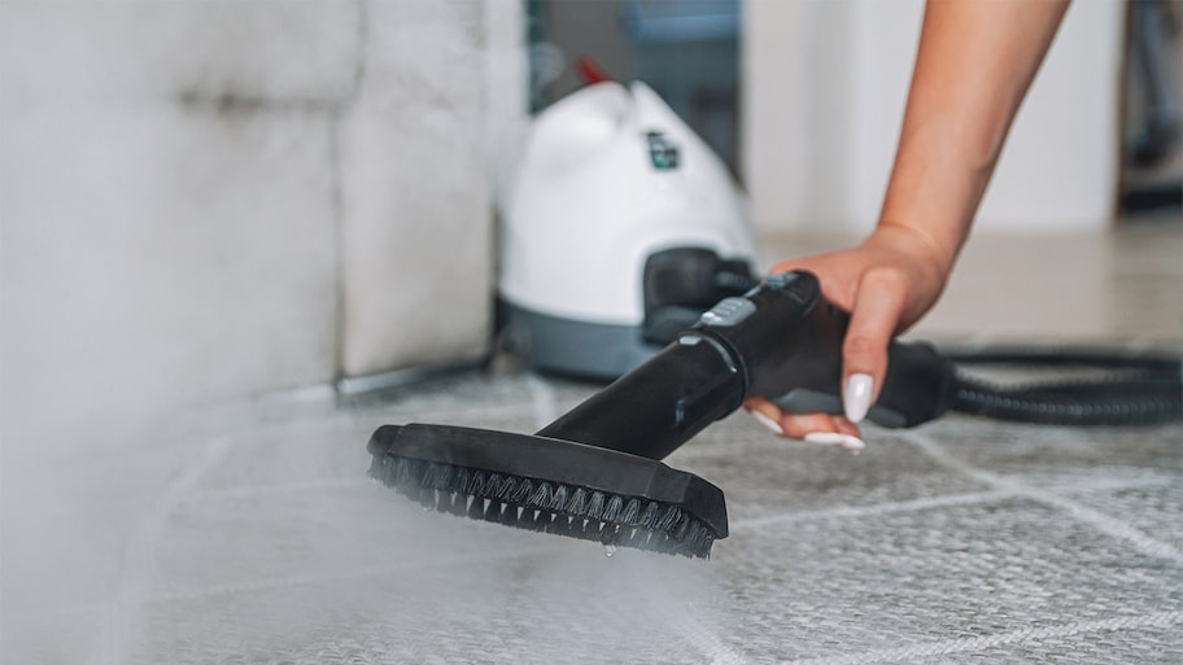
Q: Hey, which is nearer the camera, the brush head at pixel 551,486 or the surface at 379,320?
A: The brush head at pixel 551,486
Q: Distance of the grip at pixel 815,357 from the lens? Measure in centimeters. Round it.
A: 89 cm
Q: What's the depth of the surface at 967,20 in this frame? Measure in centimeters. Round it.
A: 91 cm
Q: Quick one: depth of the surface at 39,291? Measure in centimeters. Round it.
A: 102 cm
